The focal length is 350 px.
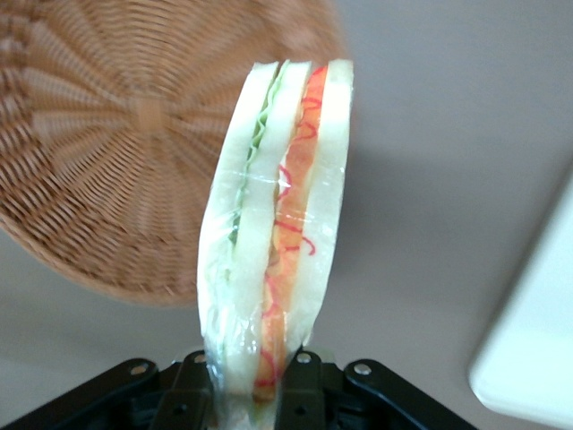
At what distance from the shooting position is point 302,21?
21.5cm

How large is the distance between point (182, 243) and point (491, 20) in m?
0.289

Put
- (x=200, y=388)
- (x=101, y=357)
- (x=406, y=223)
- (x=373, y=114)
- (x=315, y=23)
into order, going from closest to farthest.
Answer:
(x=200, y=388), (x=315, y=23), (x=373, y=114), (x=406, y=223), (x=101, y=357)

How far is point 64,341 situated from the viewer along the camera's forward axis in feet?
1.232

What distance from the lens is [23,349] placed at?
38.5 cm

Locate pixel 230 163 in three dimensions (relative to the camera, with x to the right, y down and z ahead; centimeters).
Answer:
(-2.1, -2.0, 12.3)

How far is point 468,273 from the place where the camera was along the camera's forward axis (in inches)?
12.00

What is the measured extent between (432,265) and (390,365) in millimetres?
116

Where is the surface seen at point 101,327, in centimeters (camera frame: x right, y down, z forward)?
(-19.8, 11.4, 36.4)

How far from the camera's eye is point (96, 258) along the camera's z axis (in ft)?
0.957

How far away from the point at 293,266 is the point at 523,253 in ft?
0.878

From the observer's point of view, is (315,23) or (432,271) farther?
(432,271)

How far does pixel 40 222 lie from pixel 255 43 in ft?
0.736

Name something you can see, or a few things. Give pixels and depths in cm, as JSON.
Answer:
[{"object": "sandwich", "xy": [272, 233], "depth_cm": 11.5}]

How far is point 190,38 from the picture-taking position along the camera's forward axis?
25.0cm

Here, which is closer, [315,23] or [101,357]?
[315,23]

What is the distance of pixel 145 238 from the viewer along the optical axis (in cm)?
30.7

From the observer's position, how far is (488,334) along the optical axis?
323 millimetres
